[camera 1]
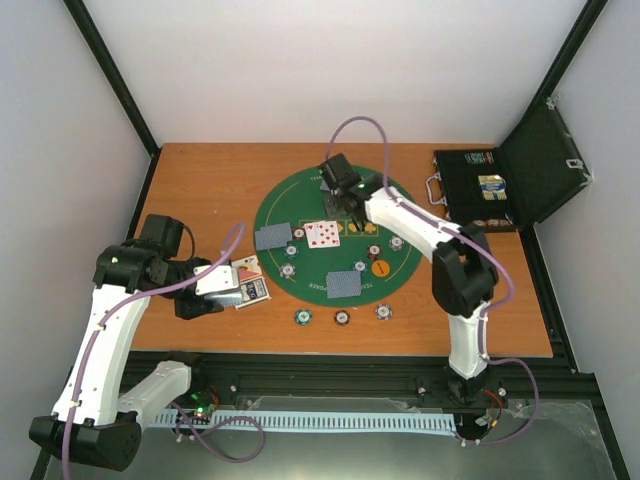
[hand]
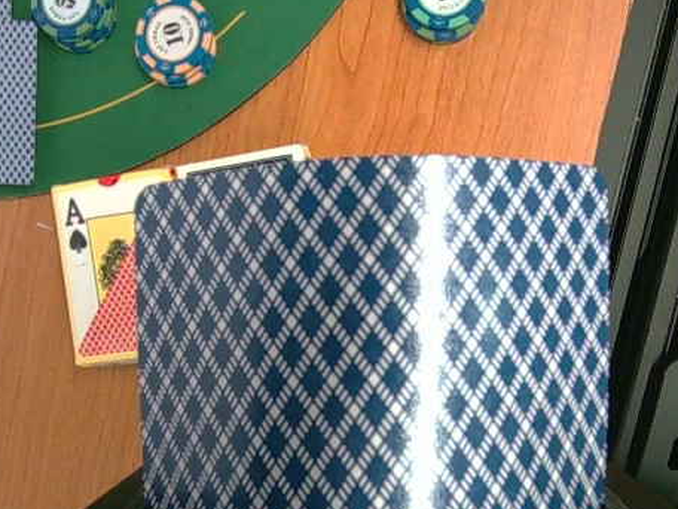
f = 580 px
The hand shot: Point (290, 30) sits 30.0 centimeters from the camera.
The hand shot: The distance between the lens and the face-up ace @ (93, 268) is 29.7 centimeters.
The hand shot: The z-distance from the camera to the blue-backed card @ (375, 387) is 5.8 centimeters.
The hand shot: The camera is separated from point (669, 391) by 25.9 centimeters.
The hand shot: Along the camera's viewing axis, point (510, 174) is 6.4 centimeters out.
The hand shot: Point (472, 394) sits 6.0 centimeters from the camera.
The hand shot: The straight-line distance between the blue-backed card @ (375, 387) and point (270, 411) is 1.2 centimeters.
